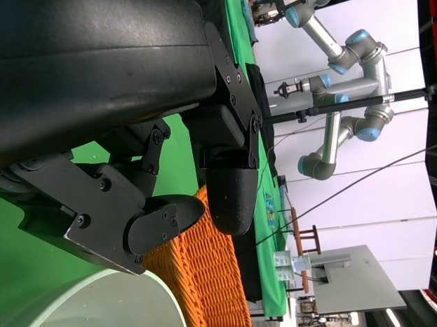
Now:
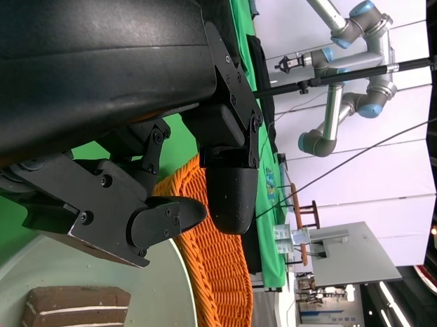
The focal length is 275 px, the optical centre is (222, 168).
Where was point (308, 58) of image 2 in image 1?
[307, 84]
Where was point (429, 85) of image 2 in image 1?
[426, 108]
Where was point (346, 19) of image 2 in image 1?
[343, 47]
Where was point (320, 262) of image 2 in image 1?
[321, 288]
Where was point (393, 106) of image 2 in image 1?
[391, 130]
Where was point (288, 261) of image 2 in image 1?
[289, 288]
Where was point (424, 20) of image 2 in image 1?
[417, 47]
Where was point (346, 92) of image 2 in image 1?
[344, 116]
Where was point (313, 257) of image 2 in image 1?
[314, 282]
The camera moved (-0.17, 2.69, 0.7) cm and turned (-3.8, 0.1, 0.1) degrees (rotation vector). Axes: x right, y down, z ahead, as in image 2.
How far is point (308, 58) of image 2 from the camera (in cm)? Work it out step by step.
In image 1: (307, 84)
Lens distortion: small
Corrected for the turn = (307, 84) rotated by (3.8, -0.1, -0.1) degrees = (308, 64)
Parallax in y = 64 − 58 = 6 px, too small to triangulate
Estimated depth ≈ 132.2 cm
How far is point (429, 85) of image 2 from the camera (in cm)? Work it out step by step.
In image 1: (426, 108)
Lens distortion: small
Corrected for the turn = (426, 108) rotated by (3.8, -0.1, -0.1) degrees = (429, 88)
Parallax in y = 88 − 85 = 3 px, too small to triangulate
Estimated depth ≈ 165.4 cm
